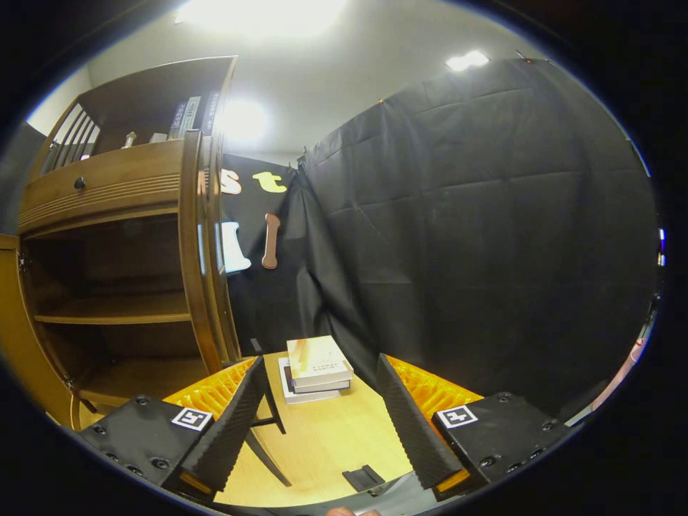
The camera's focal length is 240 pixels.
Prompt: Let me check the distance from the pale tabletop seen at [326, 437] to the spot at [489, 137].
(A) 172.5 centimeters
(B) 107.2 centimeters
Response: B

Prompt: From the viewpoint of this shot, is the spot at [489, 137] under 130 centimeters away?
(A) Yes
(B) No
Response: A

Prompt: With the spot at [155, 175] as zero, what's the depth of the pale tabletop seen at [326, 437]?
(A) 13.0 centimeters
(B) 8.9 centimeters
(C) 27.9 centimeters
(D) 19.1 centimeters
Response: A

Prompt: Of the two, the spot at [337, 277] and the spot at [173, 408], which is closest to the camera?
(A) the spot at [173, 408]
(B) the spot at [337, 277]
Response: A

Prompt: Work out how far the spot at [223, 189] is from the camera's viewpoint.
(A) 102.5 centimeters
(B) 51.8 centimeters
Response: A

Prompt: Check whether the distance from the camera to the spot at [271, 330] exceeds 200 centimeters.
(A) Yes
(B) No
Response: B

